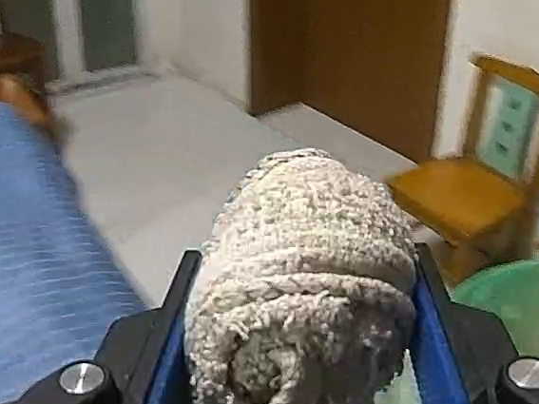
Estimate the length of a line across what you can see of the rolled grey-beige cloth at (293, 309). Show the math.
Physical size: about 3.8 cm
Edges: (196, 279), (407, 344)
Size in the image = sqrt((407 - 196)^2 + (344 - 279)^2) = 221 px
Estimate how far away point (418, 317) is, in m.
0.097
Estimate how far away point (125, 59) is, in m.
2.571
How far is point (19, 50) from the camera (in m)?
1.815
